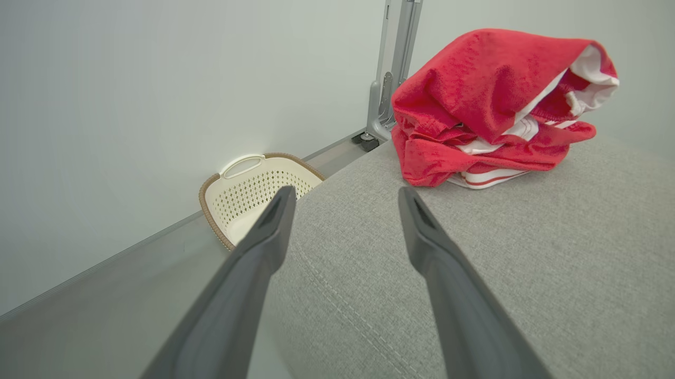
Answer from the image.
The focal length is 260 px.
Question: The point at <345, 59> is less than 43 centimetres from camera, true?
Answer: No

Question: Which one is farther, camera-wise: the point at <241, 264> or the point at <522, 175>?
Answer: The point at <522, 175>

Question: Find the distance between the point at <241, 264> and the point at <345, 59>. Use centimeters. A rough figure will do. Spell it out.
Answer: Seventy-five centimetres

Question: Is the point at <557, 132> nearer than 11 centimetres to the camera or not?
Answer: No

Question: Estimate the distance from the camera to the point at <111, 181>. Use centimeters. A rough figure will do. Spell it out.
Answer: Forty-four centimetres

